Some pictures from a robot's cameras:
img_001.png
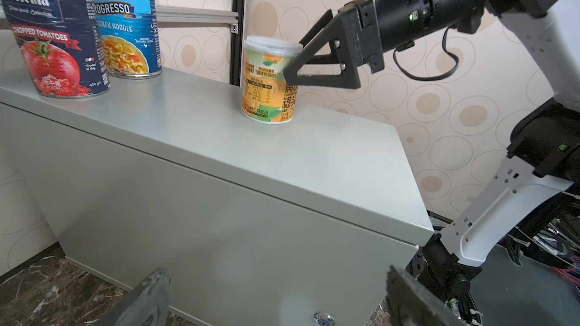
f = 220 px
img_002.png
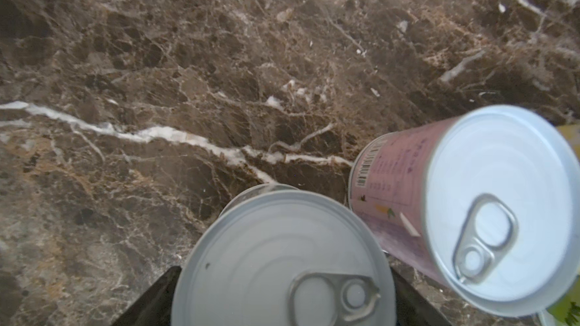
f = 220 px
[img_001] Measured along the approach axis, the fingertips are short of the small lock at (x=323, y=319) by 9.4 cm.
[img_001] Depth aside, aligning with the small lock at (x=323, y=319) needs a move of 5.7 cm to the right and 20.2 cm down.
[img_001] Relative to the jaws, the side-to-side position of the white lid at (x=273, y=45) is 0.3 cm to the left.
